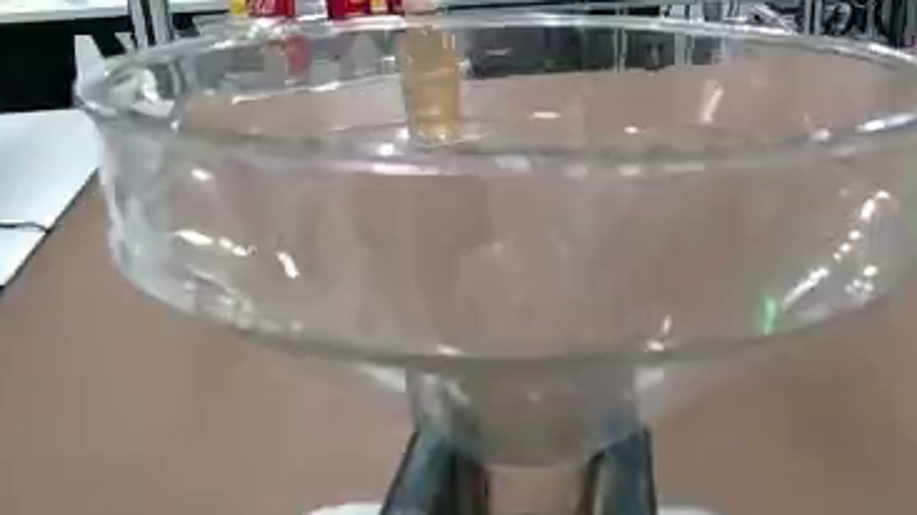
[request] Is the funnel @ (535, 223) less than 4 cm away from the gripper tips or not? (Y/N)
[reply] N
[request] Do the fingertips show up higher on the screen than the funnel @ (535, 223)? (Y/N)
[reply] N
